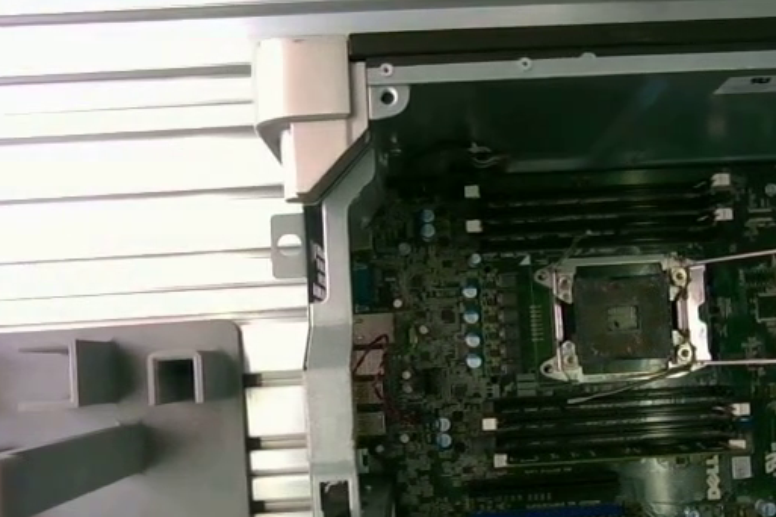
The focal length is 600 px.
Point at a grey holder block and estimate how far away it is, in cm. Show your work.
Pixel: (93, 380)
Opposite edges: (65, 345), (70, 409)
Size in the image = sqrt((70 - 65)**2 + (409 - 345)**2) = 64 px
Physical size ~ 3.8 cm
Depth = focal length * physical size / size in the image = 600 * 3.8 / 64 = 35.6 cm
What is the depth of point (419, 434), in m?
0.357
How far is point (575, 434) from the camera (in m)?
0.358
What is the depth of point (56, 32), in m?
0.382
